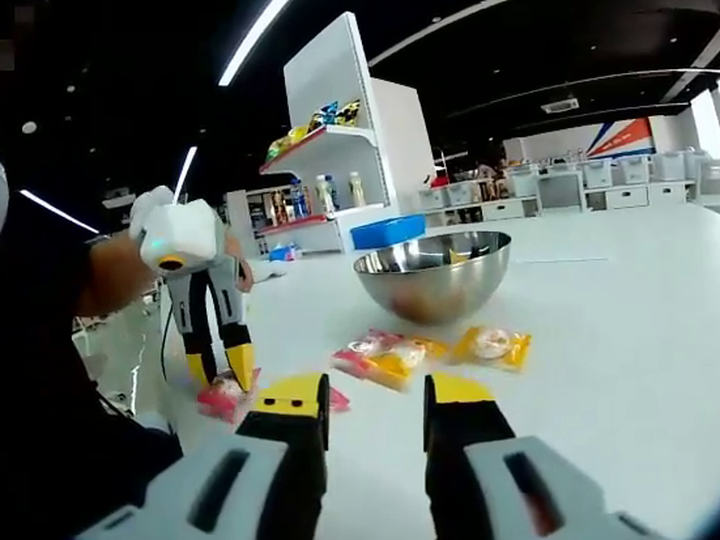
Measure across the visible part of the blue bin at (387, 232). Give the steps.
Physical size ≈ 32.4 cm
Edges: (351, 241), (425, 223)
Size in the image = sqrt((425 - 351)^2 + (241 - 223)^2) = 76 px
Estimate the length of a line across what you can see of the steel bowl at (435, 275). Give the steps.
Physical size ≈ 15.4 cm
Edges: (365, 287), (504, 273)
Size in the image = sqrt((504 - 365)^2 + (287 - 273)^2) = 140 px
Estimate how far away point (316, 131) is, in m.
1.10
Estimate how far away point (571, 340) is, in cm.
20.3
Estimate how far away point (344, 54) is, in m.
1.27
